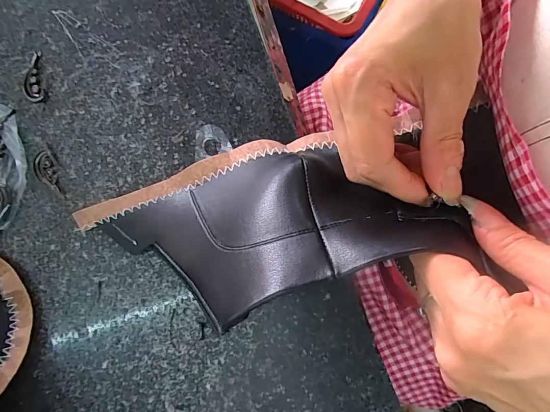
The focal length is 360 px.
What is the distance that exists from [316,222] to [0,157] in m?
0.242

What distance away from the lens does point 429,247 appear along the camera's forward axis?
0.160 metres

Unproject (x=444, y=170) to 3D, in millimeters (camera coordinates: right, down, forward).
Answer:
(83, -17, 176)

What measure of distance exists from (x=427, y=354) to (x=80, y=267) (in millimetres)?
306

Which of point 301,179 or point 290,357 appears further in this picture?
point 290,357

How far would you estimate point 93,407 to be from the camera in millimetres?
241

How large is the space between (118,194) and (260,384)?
0.169 meters

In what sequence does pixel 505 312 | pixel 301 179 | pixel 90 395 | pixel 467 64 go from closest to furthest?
1. pixel 505 312
2. pixel 467 64
3. pixel 301 179
4. pixel 90 395

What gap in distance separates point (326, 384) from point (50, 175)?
248mm

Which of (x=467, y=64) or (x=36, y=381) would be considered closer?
(x=467, y=64)

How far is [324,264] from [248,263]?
41mm

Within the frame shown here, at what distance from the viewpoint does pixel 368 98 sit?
0.162m

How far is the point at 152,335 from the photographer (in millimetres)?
250

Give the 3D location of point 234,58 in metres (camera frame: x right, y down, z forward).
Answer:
(-0.032, -0.117, 0.284)

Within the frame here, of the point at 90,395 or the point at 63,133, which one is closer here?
the point at 90,395

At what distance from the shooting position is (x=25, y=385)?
245 mm

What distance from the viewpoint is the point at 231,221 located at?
0.702 ft

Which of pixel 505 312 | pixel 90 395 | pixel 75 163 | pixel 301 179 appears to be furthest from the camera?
pixel 75 163

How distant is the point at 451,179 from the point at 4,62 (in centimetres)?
33.3

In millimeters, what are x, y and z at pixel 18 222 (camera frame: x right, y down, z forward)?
(-188, 12, 262)

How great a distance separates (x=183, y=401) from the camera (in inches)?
9.53

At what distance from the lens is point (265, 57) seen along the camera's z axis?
0.933 ft

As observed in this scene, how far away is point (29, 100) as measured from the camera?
0.277m
